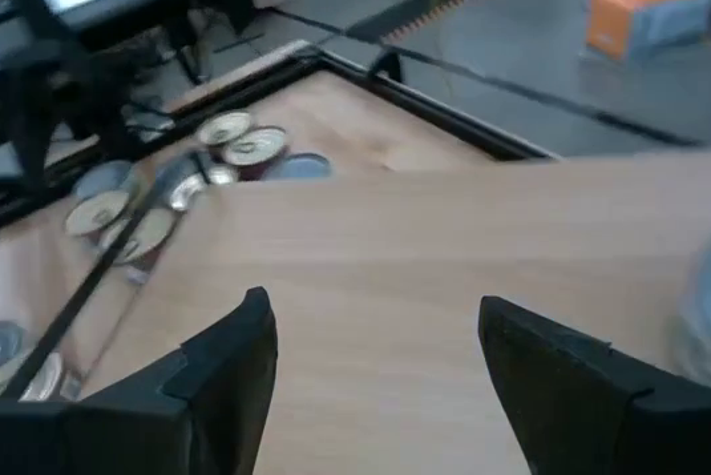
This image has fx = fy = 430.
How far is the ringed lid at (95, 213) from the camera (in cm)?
49.8
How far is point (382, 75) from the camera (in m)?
0.665
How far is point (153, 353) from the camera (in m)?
0.217
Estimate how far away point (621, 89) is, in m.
1.996
